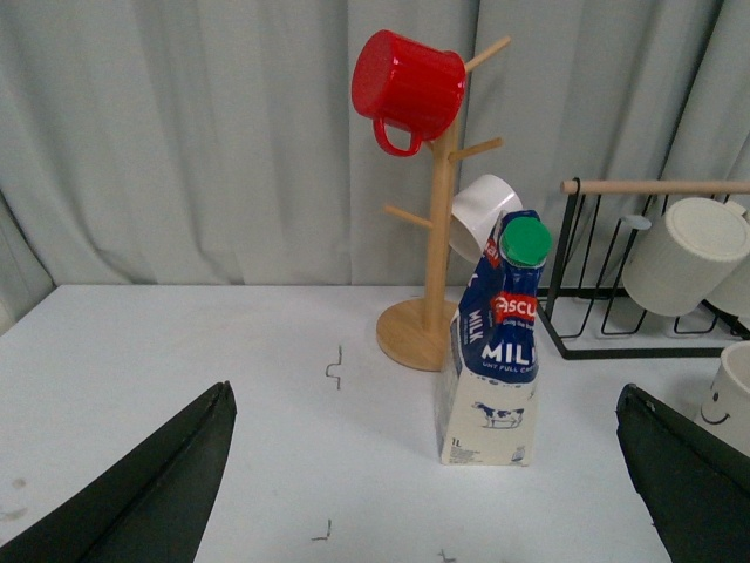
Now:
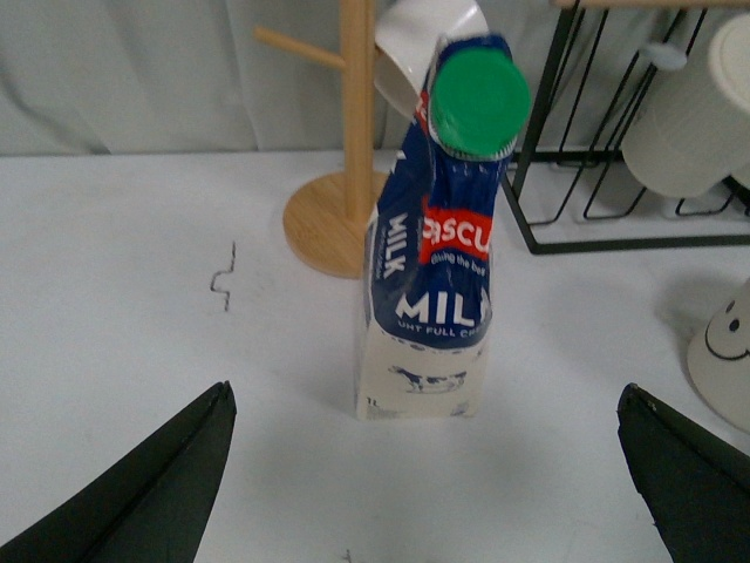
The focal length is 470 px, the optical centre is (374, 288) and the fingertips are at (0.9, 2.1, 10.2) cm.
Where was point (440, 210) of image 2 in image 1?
[508, 295]
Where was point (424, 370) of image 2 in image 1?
[497, 403]
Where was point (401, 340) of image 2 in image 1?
[483, 378]
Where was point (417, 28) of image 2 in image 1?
[477, 205]
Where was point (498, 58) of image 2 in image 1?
[534, 220]
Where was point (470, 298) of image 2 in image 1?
[525, 346]
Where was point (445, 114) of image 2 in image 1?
[510, 245]
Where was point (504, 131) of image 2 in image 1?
[540, 253]
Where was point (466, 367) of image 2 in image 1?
[524, 404]
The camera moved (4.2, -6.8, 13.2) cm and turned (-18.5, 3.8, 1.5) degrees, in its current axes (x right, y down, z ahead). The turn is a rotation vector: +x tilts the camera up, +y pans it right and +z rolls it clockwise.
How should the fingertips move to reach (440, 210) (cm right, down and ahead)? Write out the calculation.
Same point in image 1: (508, 295)
Lens distortion: small
With the camera's turn undone = (508, 295) rotated by (18.5, -3.8, -1.5) degrees = (479, 136)
Shift in y = 136 - 210 = -74 px
Pixels from centre = 136 - 288 = -152 px
Depth = (focal length * move down - pixels from centre * move ahead) / shift = (470 * (-6.8) - (-152) * 13.2) / (-74) = (-3196 - (-2006.4)) / (-74) = -1189.6 / (-74) = 16.1 cm
Right of the camera = (x - centre x) * depth / focal length = (440 - 374) * 16.1 / 470 = 2.3 cm
Down from the camera = (y - centre y) * depth / focal length = (210 - 288) * 16.1 / 470 = -2.7 cm
Offset = (right, down, depth) - fingertips = (2.3, -2.7, 16.1) - (0.9, 2.1, 10.2) = (1.4, -4.8, 5.9) cm
Is that point where the fingertips would close? no
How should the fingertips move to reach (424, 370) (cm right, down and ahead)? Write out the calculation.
Same point in image 1: (497, 403)
Lens distortion: small
With the camera's turn undone = (497, 403) rotated by (18.5, -3.8, -1.5) degrees = (462, 246)
Shift in y = 246 - 370 = -124 px
Pixels from centre = 246 - 288 = -42 px
Depth = (focal length * move down - pixels from centre * move ahead) / shift = (470 * (-6.8) - (-42) * 13.2) / (-124) = (-3196 - (-554.4)) / (-124) = -2641.6 / (-124) = 21.3 cm
Right of the camera = (x - centre x) * depth / focal length = (424 - 374) * 21.3 / 470 = 2.3 cm
Down from the camera = (y - centre y) * depth / focal length = (370 - 288) * 21.3 / 470 = 3.7 cm
Offset = (right, down, depth) - fingertips = (2.3, 3.7, 21.3) - (0.9, 2.1, 10.2) = (1.4, 1.6, 11.1) cm
Is that point where the fingertips would close? no
